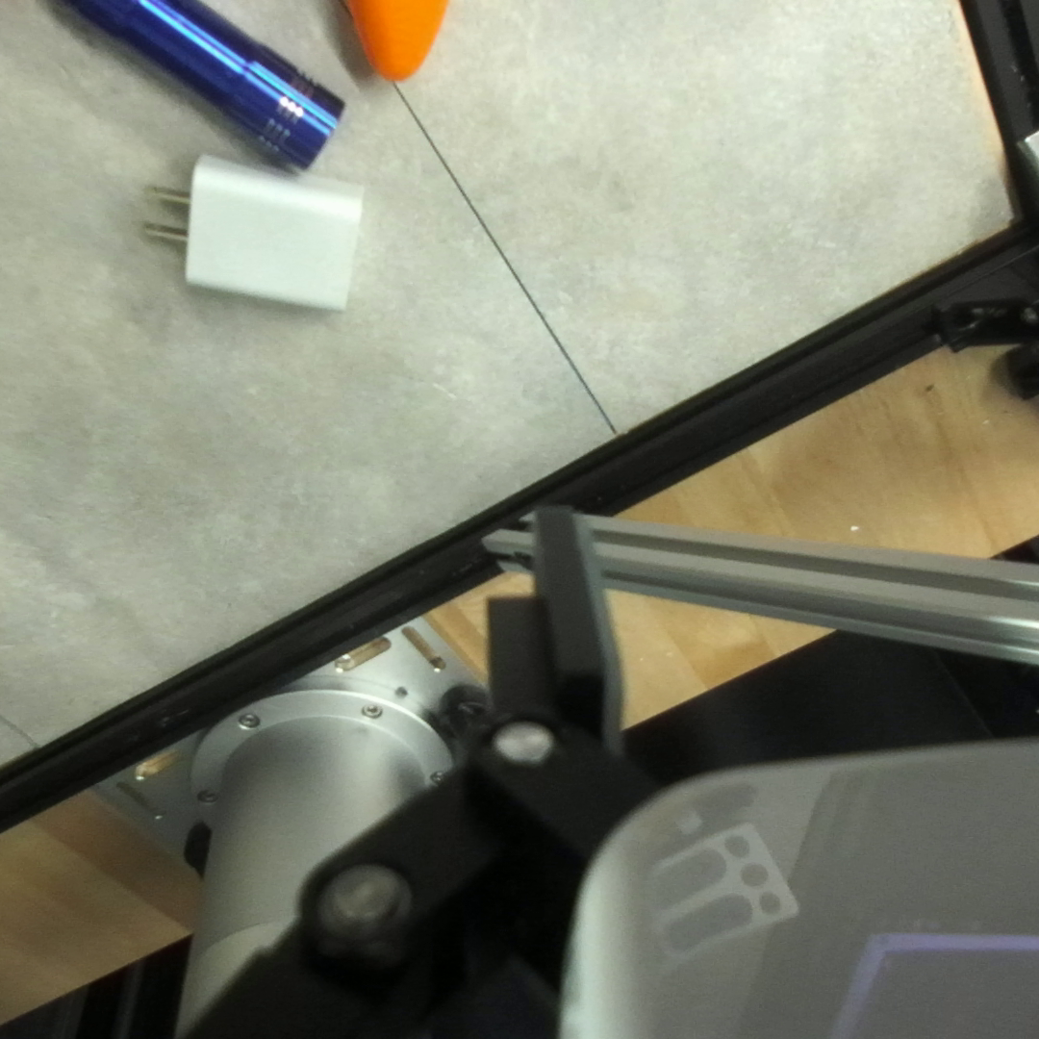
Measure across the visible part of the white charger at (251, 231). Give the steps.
Real size ≈ 3.9 cm
Edges: (240, 293), (262, 170)
Size in pixels = √((262 − 240)² + (293 − 170)²) = 125 px
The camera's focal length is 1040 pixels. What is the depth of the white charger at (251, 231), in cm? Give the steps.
Depth = focal length × real size / size in pixels = 1040 × 3.9 / 125 = 32.4 cm
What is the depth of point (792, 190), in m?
0.355
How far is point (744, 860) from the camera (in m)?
0.075
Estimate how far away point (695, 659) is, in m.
0.477
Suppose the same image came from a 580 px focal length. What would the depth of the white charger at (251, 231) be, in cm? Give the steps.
Depth = focal length × real size / size in pixels = 580 × 3.9 / 125 = 18.1 cm
